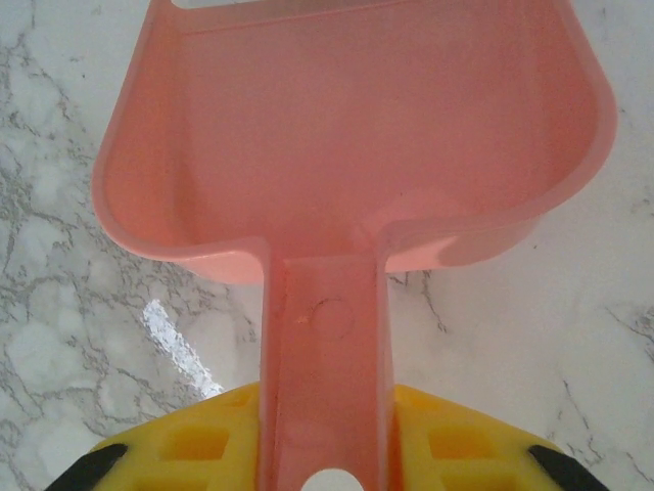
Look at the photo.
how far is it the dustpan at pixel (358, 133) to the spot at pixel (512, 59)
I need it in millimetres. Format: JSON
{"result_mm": 58}

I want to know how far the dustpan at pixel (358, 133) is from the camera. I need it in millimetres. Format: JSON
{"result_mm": 145}

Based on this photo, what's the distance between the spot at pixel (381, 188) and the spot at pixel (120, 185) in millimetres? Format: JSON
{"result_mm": 82}

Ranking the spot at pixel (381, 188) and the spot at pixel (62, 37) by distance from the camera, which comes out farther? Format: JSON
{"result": "spot at pixel (62, 37)"}

